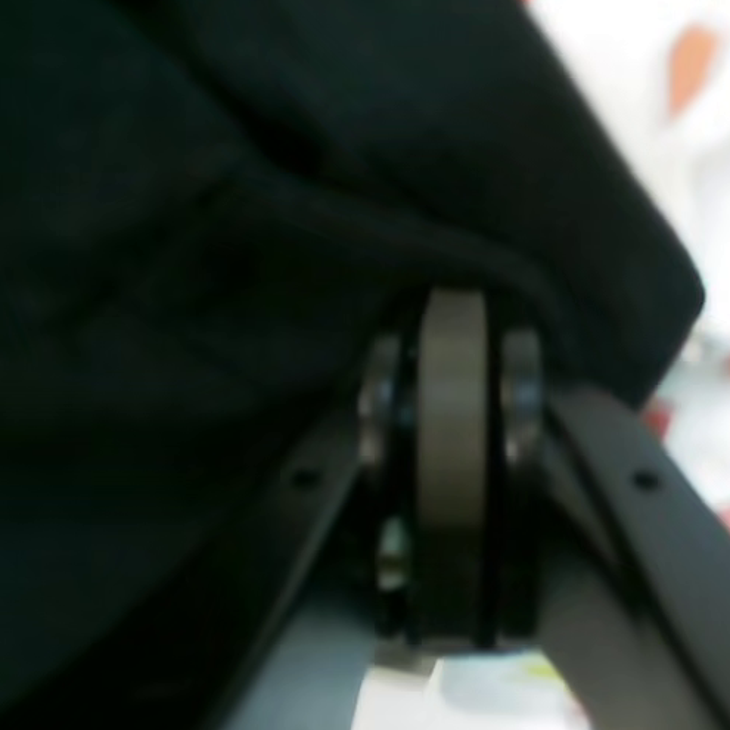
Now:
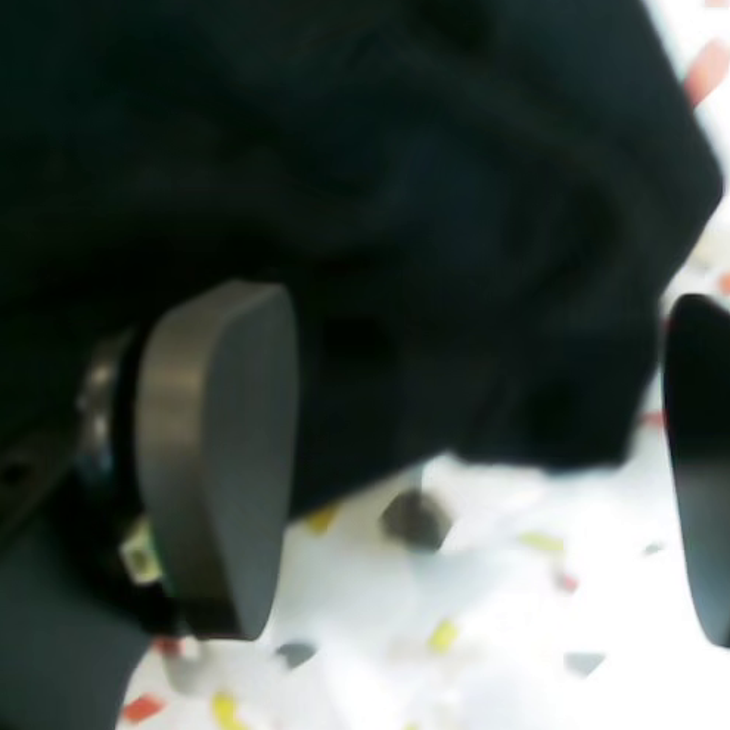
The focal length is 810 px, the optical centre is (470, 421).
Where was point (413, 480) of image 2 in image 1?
hidden
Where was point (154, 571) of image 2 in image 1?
on the gripper
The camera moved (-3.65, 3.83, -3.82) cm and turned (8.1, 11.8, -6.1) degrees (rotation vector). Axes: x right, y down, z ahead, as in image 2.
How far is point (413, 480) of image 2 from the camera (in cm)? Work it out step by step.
Same point in image 1: hidden, so can't triangulate
Estimated depth: about 16.5 cm
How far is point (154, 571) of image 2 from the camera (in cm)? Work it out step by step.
Same point in image 1: it moves with the camera, so can't triangulate
Estimated depth: about 8.6 cm
